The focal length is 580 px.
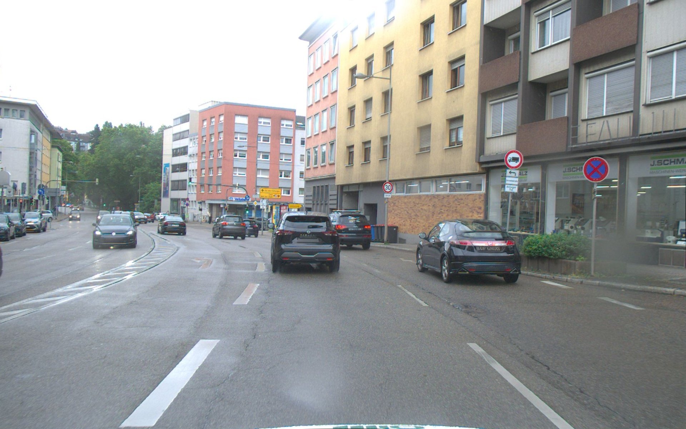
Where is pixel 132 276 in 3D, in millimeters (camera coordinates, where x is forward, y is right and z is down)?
(13999, -5245, 1517)

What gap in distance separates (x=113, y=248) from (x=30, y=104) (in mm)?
65770

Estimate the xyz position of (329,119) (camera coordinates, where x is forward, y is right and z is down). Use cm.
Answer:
(4864, -163, -738)

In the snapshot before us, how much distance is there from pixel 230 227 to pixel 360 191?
9699 millimetres

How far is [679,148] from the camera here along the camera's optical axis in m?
16.9

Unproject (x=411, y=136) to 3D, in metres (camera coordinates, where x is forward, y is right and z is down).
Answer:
(32.96, 3.57, -4.07)

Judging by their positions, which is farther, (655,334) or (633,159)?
(633,159)

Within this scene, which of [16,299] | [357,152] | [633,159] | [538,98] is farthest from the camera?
[357,152]

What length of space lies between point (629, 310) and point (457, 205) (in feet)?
63.6

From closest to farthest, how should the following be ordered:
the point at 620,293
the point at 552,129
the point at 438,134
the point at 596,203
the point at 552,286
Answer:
the point at 620,293, the point at 552,286, the point at 552,129, the point at 438,134, the point at 596,203

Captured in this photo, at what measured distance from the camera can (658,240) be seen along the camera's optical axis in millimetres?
17694

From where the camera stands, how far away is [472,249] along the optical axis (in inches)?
503

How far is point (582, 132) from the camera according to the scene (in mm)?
20273

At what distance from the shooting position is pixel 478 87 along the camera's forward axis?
86.4 ft

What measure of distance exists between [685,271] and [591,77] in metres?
7.88

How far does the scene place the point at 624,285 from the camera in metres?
12.7

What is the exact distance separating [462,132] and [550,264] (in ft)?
44.8

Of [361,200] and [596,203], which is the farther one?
[361,200]

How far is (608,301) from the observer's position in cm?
1053

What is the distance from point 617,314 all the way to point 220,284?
7915 mm

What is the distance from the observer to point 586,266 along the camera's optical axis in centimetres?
1399

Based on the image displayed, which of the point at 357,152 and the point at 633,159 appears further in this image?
the point at 357,152

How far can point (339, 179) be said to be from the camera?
44.6m
